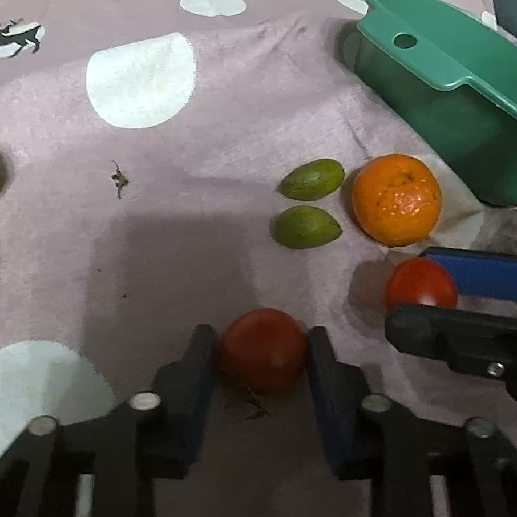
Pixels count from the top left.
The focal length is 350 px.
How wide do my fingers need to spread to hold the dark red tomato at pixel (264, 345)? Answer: around 28mm
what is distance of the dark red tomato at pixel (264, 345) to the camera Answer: around 105mm
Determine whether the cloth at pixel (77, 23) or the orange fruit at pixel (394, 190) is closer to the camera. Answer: the orange fruit
